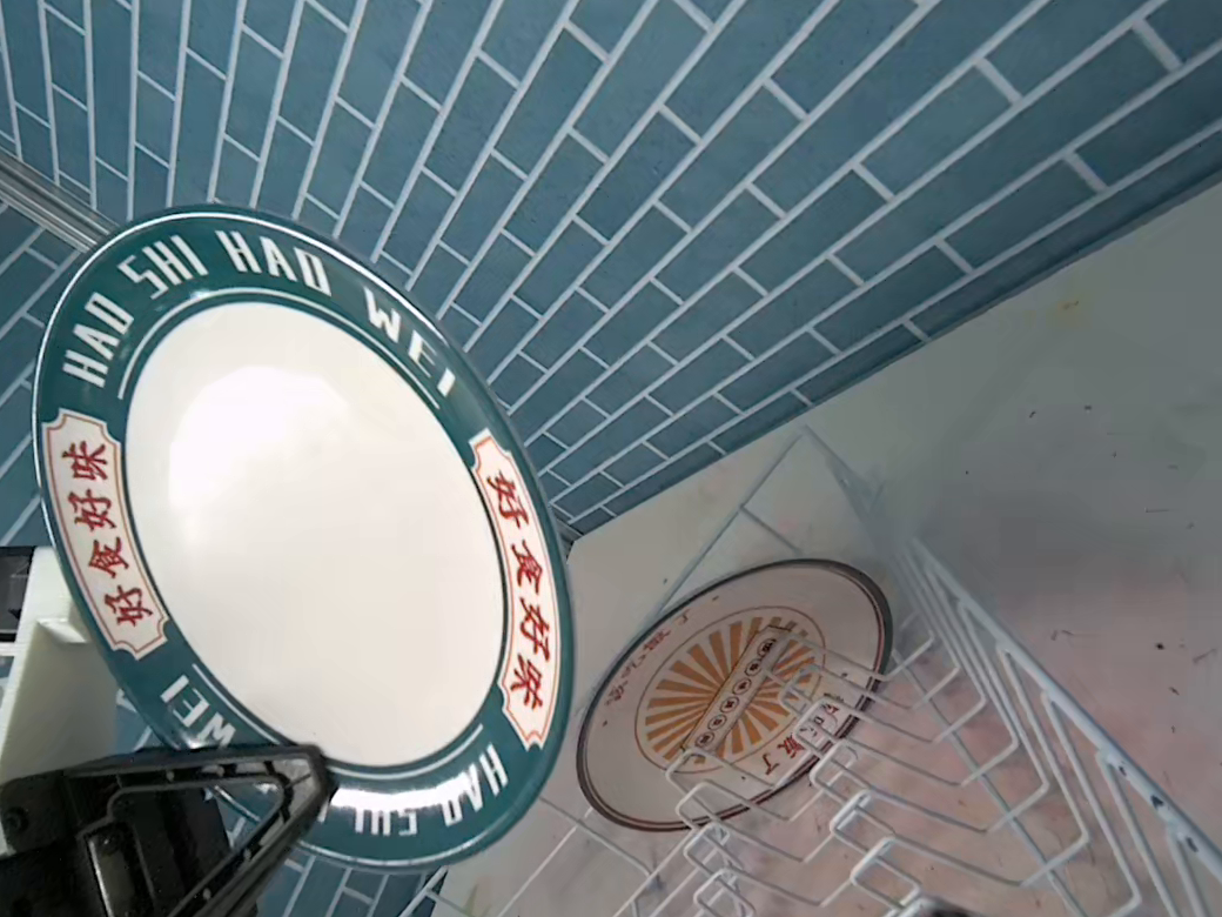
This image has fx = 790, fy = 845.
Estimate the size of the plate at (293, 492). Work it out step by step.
Actual span ≈ 19.5 cm
Edge pixels: (159, 216), (455, 858)
Span in the image = sqrt((455 - 159)^2 + (858 - 216)^2) = 707 px
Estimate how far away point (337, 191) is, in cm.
73.3
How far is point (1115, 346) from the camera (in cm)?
43.9
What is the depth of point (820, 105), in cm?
51.4
